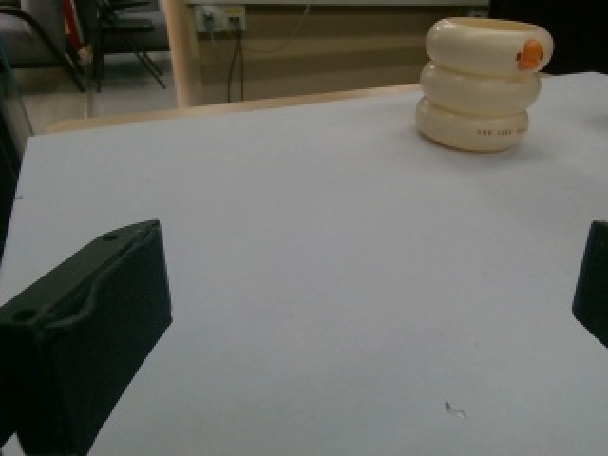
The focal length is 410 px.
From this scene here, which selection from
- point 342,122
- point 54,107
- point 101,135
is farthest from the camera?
point 54,107

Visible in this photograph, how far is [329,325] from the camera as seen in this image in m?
0.185

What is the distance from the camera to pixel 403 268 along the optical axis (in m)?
0.221

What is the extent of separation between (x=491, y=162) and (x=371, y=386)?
0.256 meters

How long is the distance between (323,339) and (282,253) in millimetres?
66

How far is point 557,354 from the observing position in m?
0.171

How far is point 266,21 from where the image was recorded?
1.495 meters

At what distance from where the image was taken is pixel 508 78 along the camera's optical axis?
0.318 meters

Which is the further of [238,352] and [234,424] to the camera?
[238,352]

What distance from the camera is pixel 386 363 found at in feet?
0.549

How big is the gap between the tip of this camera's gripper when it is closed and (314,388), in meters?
0.073

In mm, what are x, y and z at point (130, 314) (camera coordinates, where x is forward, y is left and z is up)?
(78, 32, -16)

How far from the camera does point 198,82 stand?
1530 millimetres

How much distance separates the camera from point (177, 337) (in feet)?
0.587

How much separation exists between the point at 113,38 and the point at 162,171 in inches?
136.39

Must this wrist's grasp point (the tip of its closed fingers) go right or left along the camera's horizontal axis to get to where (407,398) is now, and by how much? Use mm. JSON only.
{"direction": "right", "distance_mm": 23}

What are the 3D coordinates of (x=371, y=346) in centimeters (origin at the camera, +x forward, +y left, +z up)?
(17.5, -2.9, -5.1)

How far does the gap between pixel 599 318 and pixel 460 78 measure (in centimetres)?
29.1

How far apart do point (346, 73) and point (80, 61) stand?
2758 millimetres

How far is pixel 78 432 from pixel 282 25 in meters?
1.649

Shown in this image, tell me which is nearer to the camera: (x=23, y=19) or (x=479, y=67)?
(x=479, y=67)

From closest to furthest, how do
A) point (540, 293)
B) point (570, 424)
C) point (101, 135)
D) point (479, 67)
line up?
point (570, 424) → point (540, 293) → point (479, 67) → point (101, 135)

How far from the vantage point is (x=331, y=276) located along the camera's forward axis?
0.214 metres

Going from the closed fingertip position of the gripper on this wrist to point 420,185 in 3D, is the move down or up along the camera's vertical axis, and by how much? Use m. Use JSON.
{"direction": "up", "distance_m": 0.038}

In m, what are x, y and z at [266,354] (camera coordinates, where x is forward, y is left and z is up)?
(0.172, 0.015, -0.052)

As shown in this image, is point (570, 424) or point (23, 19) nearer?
point (570, 424)

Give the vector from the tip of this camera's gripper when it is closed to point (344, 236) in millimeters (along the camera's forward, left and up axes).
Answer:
(134, -8, 1)
